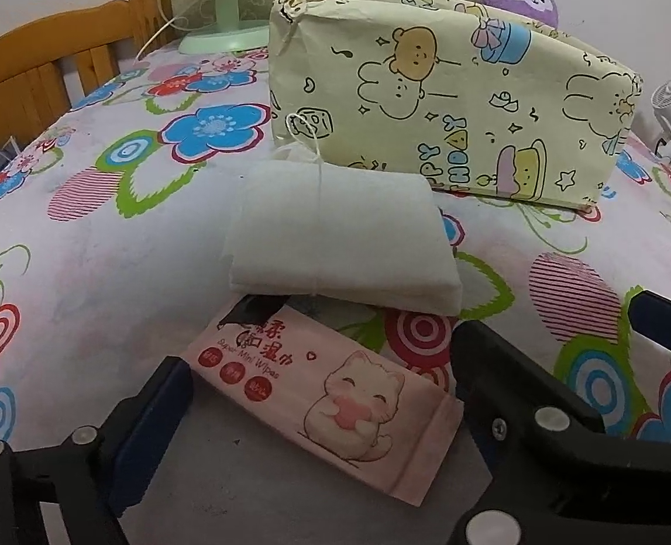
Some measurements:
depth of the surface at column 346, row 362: 11.4cm
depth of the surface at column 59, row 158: 21.9cm
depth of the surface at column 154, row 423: 7.9cm
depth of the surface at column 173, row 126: 24.3cm
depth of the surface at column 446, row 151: 16.7cm
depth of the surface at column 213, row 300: 13.9cm
